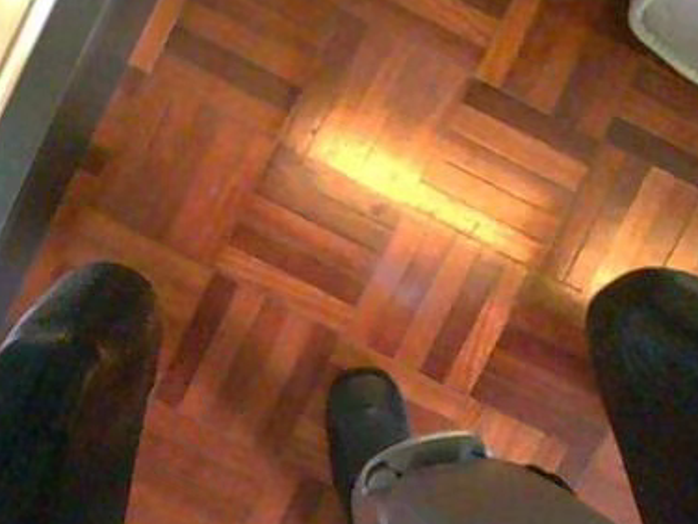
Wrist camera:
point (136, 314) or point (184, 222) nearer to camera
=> point (136, 314)
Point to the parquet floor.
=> (411, 153)
